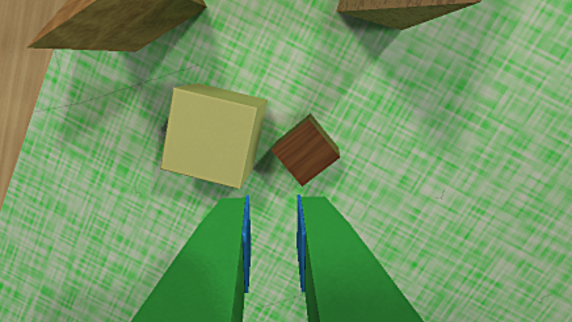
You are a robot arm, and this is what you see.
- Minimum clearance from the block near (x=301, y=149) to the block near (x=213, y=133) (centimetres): 0.8
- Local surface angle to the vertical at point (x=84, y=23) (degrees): 0
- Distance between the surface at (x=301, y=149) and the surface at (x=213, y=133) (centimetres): 3.8
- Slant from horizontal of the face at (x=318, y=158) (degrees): 0
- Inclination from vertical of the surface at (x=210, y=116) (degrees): 90
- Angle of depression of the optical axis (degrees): 75
